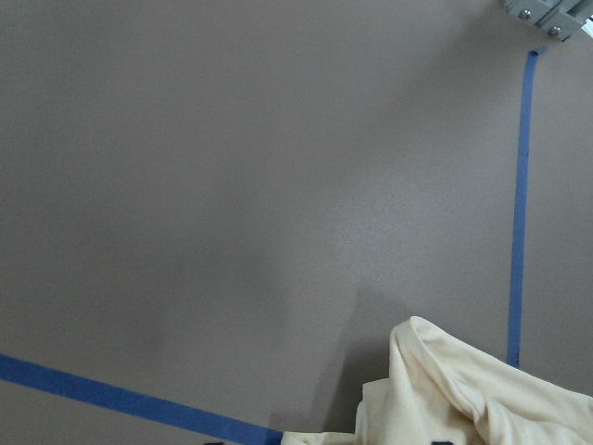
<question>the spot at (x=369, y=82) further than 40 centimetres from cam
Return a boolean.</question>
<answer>False</answer>
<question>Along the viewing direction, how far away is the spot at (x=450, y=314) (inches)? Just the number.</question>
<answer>10.7</answer>
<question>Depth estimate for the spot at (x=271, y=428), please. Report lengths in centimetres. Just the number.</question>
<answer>21.9</answer>
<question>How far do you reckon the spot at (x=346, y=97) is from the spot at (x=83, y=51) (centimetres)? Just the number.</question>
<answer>16.7</answer>
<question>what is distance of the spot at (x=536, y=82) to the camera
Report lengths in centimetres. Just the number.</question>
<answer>36.7</answer>
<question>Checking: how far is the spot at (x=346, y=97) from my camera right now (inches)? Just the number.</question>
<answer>11.8</answer>
